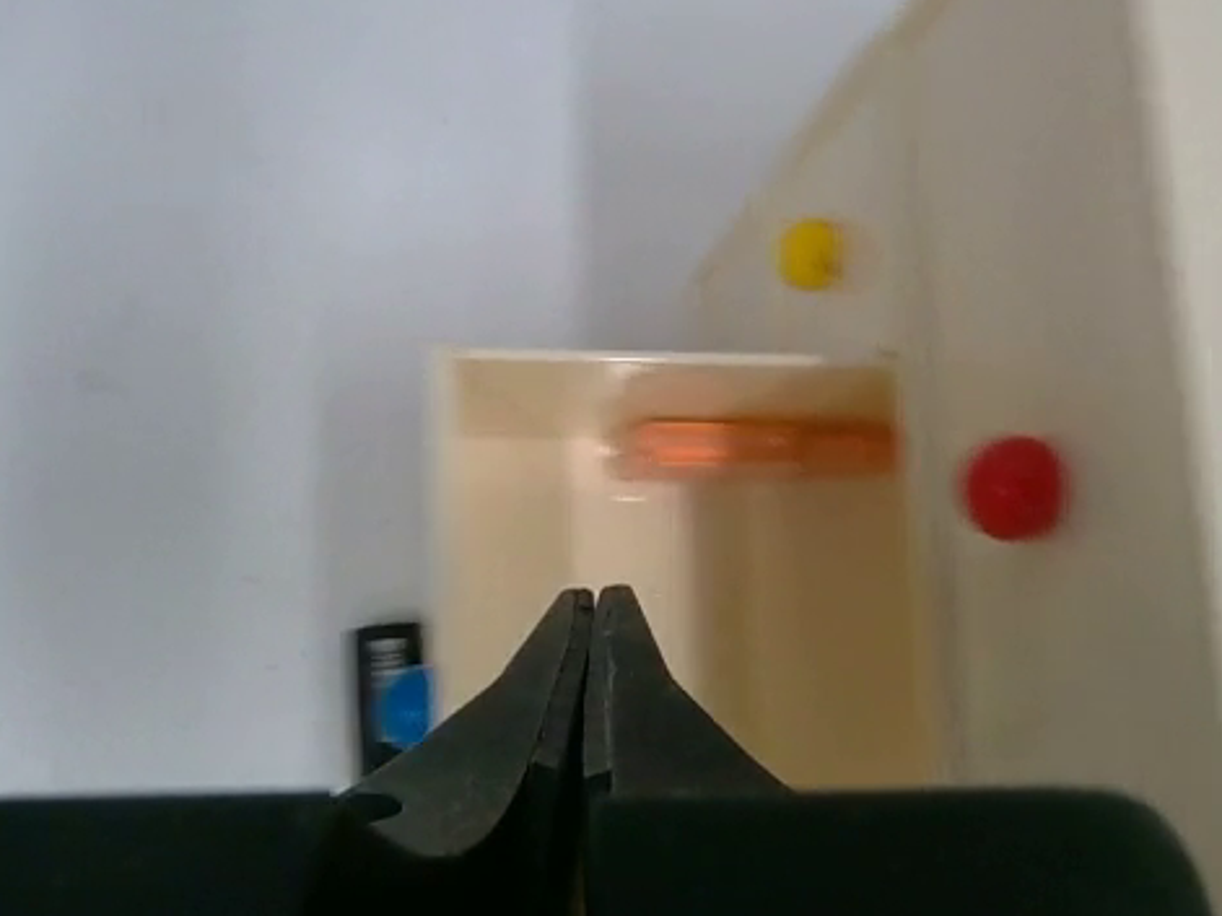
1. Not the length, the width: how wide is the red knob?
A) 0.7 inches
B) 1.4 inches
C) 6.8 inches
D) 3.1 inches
A
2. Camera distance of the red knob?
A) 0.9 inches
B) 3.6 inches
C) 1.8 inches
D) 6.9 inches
D
